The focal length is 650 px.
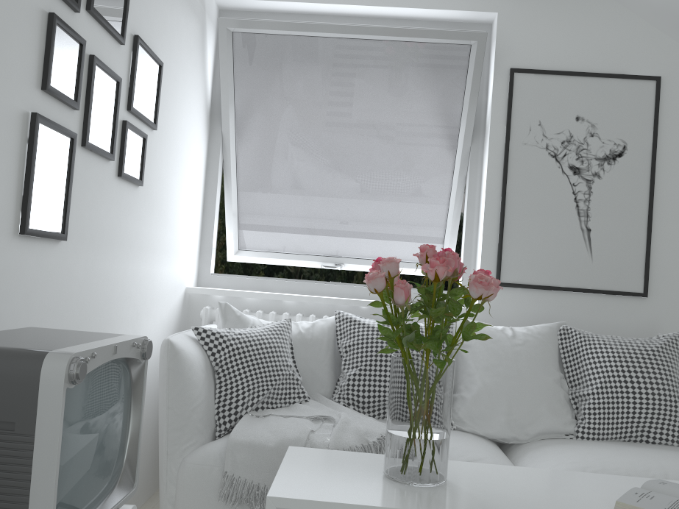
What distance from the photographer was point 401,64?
323cm

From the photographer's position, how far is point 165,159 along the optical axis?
271 cm

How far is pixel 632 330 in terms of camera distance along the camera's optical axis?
3.16 m

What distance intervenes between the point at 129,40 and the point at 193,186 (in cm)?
104

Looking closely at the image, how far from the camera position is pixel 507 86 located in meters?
3.24

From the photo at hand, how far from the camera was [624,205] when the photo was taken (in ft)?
10.4

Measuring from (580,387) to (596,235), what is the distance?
33.4 inches

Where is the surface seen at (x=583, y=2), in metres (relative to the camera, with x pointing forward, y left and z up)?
(3.24, -1.20, 1.24)

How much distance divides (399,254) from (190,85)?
148 centimetres

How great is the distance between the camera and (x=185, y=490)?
213 centimetres

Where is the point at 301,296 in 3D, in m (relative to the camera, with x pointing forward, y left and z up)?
(3.15, 0.18, -0.20)

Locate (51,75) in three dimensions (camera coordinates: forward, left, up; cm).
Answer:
(169, 75, 47)

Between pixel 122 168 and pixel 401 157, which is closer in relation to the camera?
pixel 122 168

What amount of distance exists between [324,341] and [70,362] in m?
1.81

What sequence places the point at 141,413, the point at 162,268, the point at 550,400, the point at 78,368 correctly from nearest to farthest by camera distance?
the point at 78,368 < the point at 141,413 < the point at 550,400 < the point at 162,268

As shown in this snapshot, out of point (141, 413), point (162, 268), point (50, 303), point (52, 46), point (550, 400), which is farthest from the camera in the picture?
point (162, 268)

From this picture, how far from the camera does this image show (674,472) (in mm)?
2200

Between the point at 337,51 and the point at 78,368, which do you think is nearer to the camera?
the point at 78,368

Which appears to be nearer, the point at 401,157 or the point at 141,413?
the point at 141,413

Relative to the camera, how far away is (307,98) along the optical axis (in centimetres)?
334

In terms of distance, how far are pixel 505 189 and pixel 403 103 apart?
26.5 inches

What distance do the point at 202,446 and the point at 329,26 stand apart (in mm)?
2021

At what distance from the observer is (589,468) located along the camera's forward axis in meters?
2.20
